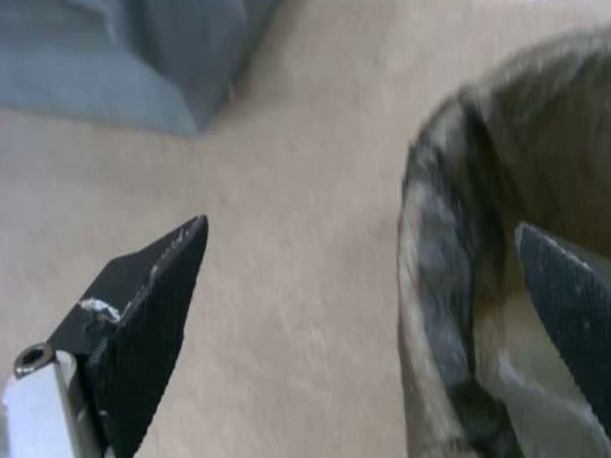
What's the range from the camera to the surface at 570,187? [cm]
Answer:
About 27.1 centimetres from the camera.
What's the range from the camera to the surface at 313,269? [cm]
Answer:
About 48.8 centimetres from the camera.
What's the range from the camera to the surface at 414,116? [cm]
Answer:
About 58.1 centimetres from the camera.
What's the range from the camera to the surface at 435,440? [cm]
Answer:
About 14.3 centimetres from the camera.
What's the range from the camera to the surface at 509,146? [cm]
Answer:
About 24.2 centimetres from the camera.
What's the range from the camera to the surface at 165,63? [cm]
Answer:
About 52.8 centimetres from the camera.
